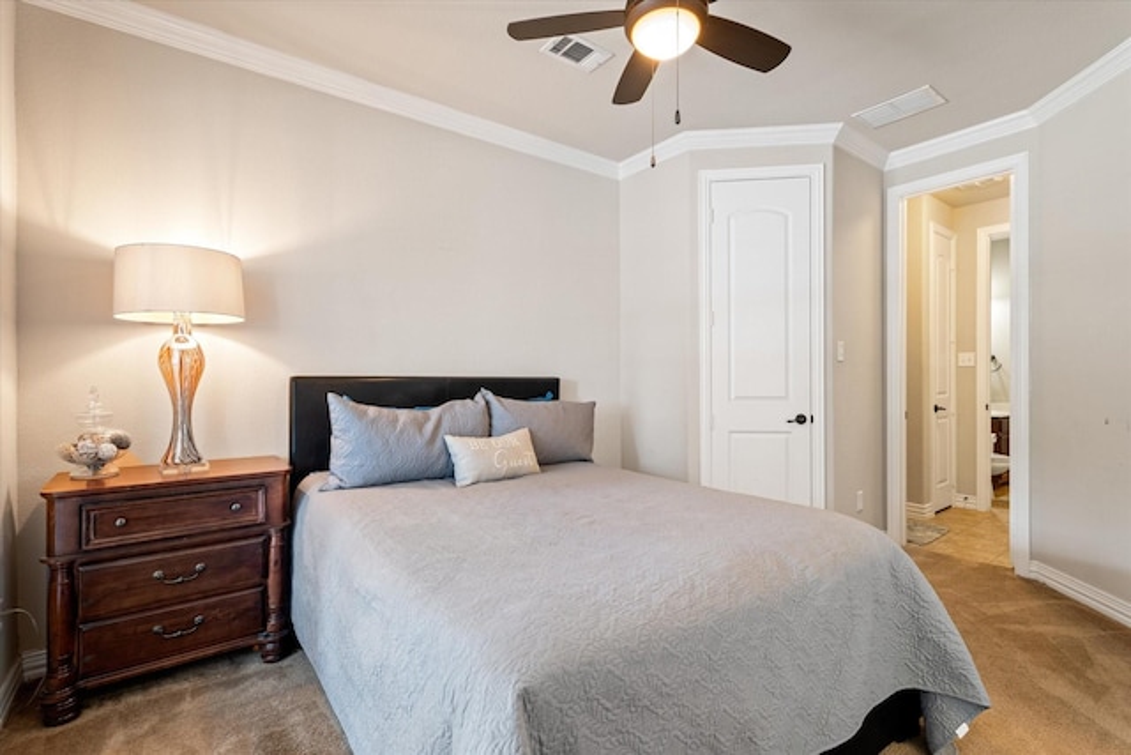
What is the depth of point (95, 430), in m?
1.896
